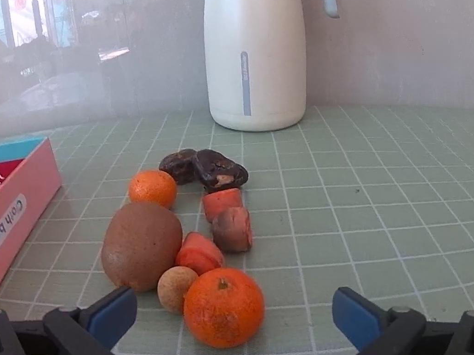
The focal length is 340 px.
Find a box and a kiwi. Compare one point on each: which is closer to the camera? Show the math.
Box: pixel (15, 215), depth ≈ 24.3 cm
Kiwi: pixel (141, 252), depth ≈ 19.0 cm
Compare the depths: 19.0 < 24.3
Closer: kiwi
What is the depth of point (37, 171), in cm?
28.5
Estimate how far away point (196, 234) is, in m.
0.209
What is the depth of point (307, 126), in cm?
42.1
